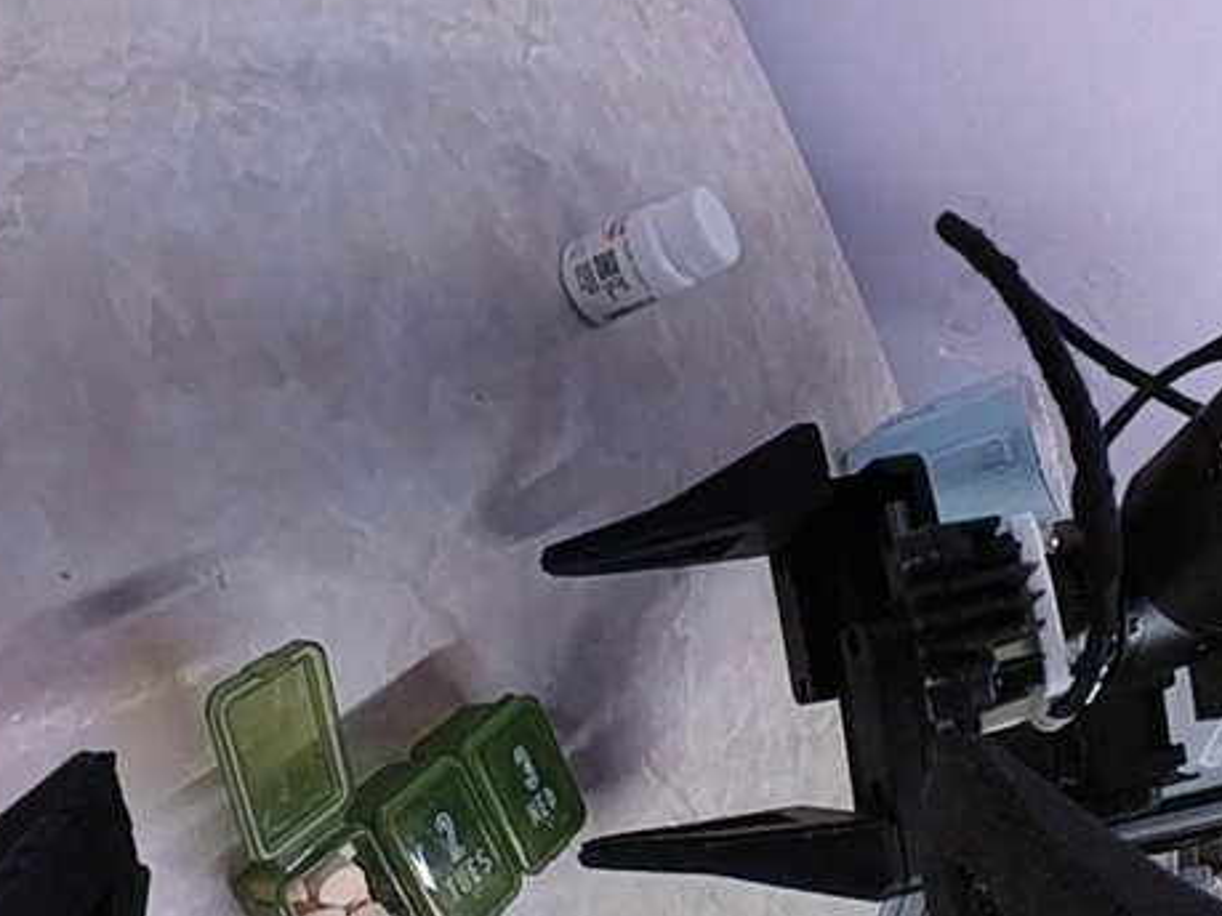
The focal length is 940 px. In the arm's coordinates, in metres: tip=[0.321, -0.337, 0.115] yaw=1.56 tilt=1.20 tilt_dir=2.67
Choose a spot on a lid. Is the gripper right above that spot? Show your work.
Lid: at (275, 720)
Spot straight below the gripper: (110, 802)
Gap right in the image: about 0.021 m
Gap up in the image: about 0.019 m
Image right, in the arm's axes = (cos(yaw), sin(yaw)) = (cos(1.56), sin(1.56)) = (0.011, 1.000)
Image up, in the arm's axes = (-sin(yaw), cos(yaw)) = (-1.000, 0.011)
Move = gap right * image right + gap up * image up = 0.021 * (0.011, 1.000) + 0.019 * (-1.000, 0.011) = (-0.019, 0.021) m
Target = tip + move = (0.321, -0.337) + (-0.019, 0.021) = (0.302, -0.316) m
Length of the move = sqrt((-0.019)^2 + 0.021^2) = 0.028 m
Lined up (within 0.02 m)? 0.028 >= 0.02, so no
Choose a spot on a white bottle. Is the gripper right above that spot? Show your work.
White bottle: at (677, 240)
Spot straight below the gripper: (110, 802)
Gap right in the image: about 0.145 m
Gap up in the image: about 0.185 m
Image right, in the arm's axes = (cos(yaw), sin(yaw)) = (cos(1.56), sin(1.56)) = (0.011, 1.000)
Image up, in the arm's axes = (-sin(yaw), cos(yaw)) = (-1.000, 0.011)
Move = gap right * image right + gap up * image up = 0.145 * (0.011, 1.000) + 0.185 * (-1.000, 0.011) = (-0.183, 0.147) m
Target = tip + move = (0.321, -0.337) + (-0.183, 0.147) = (0.138, -0.190) m
Length of the move = sqrt((-0.183)^2 + 0.147^2) = 0.235 m
Lined up (within 0.02 m)? 0.235 >= 0.02, so no
